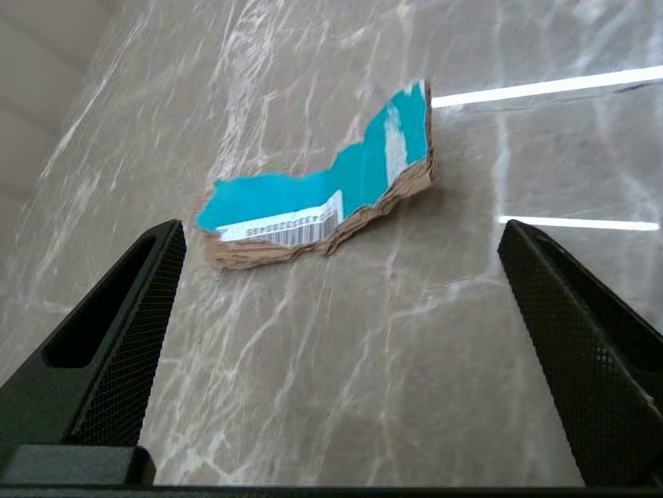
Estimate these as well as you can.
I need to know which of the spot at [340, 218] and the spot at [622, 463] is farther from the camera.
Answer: The spot at [340, 218] is the more distant one.
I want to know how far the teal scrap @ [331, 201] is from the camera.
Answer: Maybe 18.6 cm.
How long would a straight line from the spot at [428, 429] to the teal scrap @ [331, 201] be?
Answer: Somewhere around 9.4 cm.
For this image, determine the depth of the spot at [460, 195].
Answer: It's about 16.0 cm away.
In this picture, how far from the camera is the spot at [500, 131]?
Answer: It's about 16.0 cm away.
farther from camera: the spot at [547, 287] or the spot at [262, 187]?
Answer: The spot at [262, 187] is the farther one.
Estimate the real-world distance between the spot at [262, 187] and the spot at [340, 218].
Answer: It comes to 5.5 cm.
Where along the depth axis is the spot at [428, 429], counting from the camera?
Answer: Maybe 13.6 cm.
